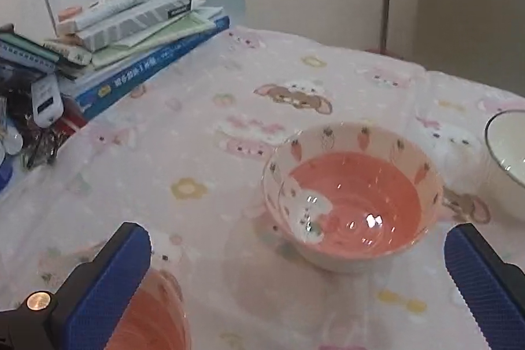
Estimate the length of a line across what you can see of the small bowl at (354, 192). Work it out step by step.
Actual span ≈ 11.2 cm
Edge pixels: (317, 126), (389, 255)
Apparent span = sqrt((389 - 317)^2 + (255 - 126)^2) = 148 px
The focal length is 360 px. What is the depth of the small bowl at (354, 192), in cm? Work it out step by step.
Depth = focal length * actual span / apparent span = 360 * 11.2 / 148 = 27.2 cm
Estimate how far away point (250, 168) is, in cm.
32.2
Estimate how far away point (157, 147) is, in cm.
34.1
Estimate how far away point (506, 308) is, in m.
0.065
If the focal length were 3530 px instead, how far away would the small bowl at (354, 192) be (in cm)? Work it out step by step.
Depth = focal length * actual span / apparent span = 3530 * 11.2 / 148 = 267.1 cm
